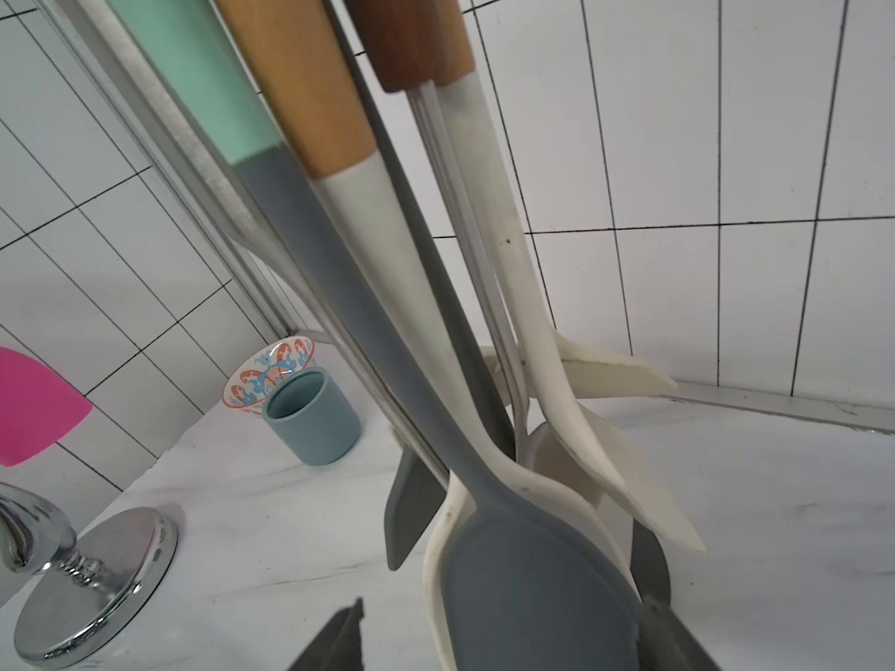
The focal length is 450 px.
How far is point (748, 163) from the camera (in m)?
0.290
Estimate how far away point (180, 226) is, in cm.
64.3
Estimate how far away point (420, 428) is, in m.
0.131
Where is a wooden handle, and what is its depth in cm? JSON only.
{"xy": [324, 96], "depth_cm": 9.1}
